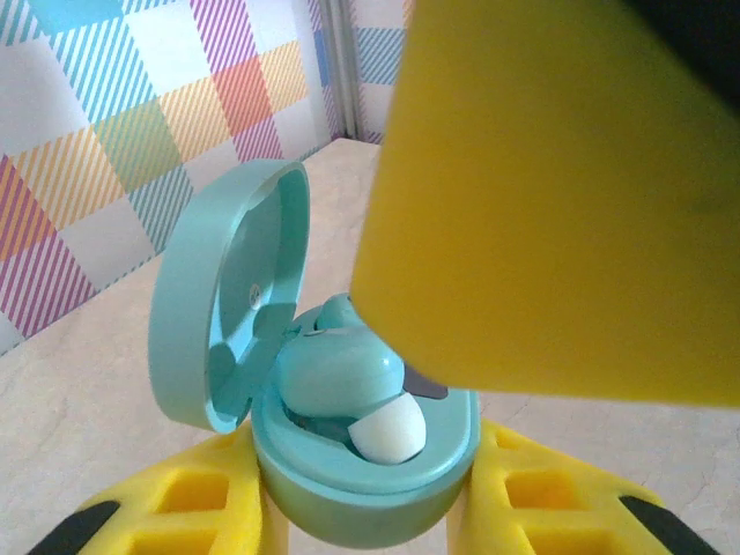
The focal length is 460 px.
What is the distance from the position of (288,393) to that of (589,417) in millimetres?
334

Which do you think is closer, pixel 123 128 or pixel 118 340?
pixel 118 340

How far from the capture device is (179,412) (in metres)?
0.08

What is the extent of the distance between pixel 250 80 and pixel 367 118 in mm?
248

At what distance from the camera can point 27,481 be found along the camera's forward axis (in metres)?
0.35

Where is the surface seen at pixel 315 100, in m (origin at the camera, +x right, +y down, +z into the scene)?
(-0.083, -0.308, 0.778)

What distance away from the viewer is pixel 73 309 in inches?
20.99

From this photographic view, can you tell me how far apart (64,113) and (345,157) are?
0.39 meters

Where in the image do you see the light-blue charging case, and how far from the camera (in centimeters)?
[347,491], 6.8 centimeters

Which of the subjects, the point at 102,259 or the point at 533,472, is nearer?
the point at 533,472

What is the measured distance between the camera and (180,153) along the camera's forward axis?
595mm

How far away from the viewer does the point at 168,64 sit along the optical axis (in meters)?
0.55

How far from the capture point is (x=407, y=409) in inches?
2.97

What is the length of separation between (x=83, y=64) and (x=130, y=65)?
0.167ft

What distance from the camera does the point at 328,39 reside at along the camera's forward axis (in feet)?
2.45

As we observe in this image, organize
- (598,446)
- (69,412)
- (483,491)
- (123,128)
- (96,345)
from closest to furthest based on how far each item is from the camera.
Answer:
(483,491) < (598,446) < (69,412) < (96,345) < (123,128)

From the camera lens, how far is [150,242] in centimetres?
59.3

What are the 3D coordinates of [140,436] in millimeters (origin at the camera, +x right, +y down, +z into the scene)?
(-186, 131, 375)
